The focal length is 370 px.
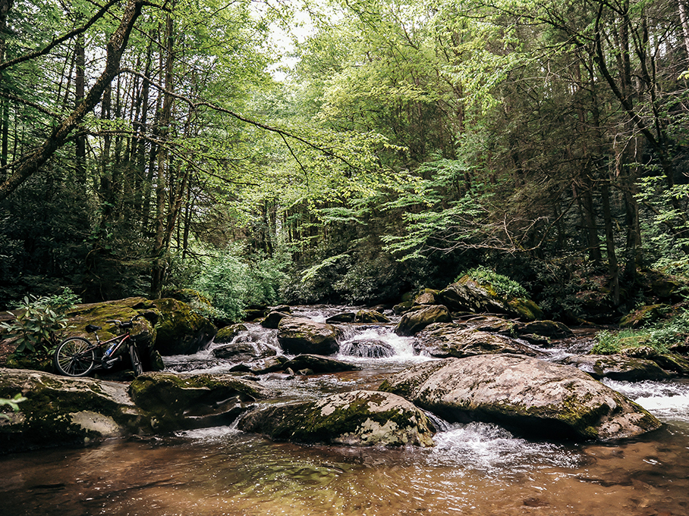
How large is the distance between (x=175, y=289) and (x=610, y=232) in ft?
50.8

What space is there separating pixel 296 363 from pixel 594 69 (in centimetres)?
1613

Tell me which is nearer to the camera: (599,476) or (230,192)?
(599,476)

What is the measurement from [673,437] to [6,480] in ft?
25.1

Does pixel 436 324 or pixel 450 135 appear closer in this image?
pixel 436 324

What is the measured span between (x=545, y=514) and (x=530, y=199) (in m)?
11.2

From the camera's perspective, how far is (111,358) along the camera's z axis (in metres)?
7.34

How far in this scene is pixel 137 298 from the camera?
401 inches

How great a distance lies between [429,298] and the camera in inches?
609

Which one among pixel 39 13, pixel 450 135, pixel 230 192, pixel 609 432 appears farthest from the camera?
pixel 450 135

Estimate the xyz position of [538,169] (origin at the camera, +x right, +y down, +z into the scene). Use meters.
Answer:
(6.75, -3.08, 12.62)

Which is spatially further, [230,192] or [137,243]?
[137,243]

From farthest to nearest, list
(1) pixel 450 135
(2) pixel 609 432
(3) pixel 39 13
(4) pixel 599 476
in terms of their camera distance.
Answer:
(1) pixel 450 135 → (3) pixel 39 13 → (2) pixel 609 432 → (4) pixel 599 476

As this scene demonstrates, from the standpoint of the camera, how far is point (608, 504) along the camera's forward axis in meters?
3.16

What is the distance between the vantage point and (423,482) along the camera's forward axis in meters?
3.72

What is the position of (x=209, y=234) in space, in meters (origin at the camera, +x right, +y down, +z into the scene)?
(-5.55, -0.97, 15.55)

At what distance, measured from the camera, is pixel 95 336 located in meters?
7.64

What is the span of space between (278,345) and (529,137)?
1159cm

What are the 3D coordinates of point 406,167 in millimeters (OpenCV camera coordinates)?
(3335, -4868, 19737)

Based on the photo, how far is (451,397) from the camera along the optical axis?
5.52 meters

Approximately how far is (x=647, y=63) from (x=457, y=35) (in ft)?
28.5

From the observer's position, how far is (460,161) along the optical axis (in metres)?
16.5

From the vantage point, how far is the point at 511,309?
13.4 metres
